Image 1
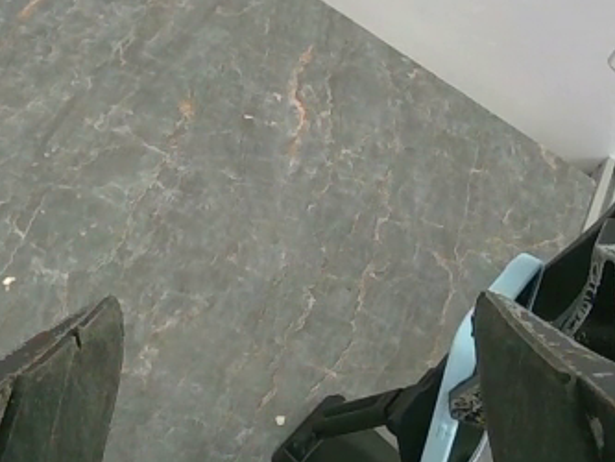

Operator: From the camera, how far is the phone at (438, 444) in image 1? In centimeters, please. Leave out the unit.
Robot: 33.2
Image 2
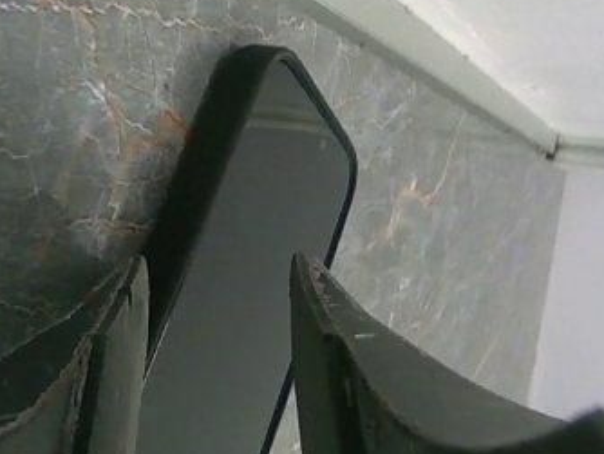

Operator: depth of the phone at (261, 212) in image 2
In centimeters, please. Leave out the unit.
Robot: 17.8
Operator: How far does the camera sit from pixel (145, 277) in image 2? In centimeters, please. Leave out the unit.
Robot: 14.4
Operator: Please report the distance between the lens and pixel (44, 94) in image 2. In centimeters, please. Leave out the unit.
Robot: 12.5
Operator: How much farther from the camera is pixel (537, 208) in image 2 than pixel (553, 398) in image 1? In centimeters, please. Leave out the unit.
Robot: 53.3
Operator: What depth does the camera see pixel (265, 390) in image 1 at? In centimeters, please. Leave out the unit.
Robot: 49.7
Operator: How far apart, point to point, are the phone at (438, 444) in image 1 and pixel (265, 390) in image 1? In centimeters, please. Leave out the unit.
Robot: 18.8
